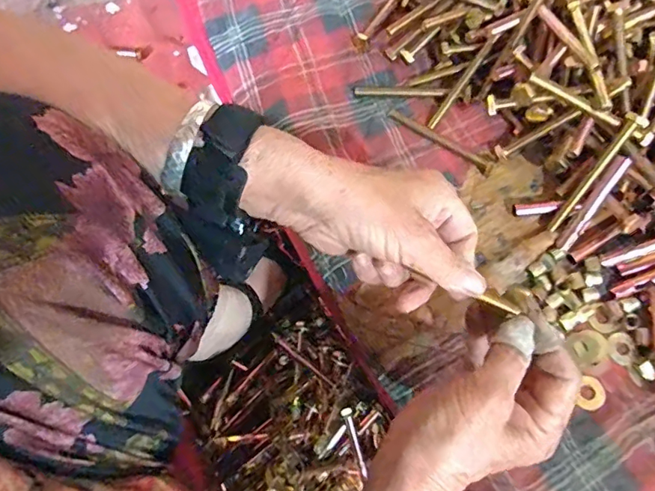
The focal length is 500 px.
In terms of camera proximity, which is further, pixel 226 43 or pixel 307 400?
pixel 307 400

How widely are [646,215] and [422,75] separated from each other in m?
0.227

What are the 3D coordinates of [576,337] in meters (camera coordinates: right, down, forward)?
(0.194, 0.071, 0.386)

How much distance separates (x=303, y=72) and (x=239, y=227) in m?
0.221

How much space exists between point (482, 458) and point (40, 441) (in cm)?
22.8

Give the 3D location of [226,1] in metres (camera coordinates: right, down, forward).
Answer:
(-0.101, -0.244, 0.494)

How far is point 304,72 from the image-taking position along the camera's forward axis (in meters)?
0.464

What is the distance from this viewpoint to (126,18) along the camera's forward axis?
3.364 ft

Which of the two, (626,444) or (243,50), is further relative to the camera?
(243,50)

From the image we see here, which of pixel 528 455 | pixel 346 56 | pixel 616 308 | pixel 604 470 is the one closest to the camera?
pixel 528 455

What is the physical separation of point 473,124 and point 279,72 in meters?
0.185

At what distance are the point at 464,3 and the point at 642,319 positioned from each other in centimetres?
30.9

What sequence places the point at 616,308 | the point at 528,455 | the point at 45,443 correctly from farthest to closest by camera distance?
the point at 616,308 > the point at 528,455 > the point at 45,443

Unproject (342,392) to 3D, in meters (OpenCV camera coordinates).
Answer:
(0.016, 0.162, 0.546)

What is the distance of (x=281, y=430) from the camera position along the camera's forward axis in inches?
21.34

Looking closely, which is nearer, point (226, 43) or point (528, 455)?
point (528, 455)

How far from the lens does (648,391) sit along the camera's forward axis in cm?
37.0

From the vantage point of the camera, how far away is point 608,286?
1.302ft

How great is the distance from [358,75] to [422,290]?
0.247m

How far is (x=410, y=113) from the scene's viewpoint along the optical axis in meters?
0.457

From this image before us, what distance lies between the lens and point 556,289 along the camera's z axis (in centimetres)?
39.0

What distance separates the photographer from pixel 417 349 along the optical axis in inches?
15.14

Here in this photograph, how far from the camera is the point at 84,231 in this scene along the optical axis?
0.188 metres
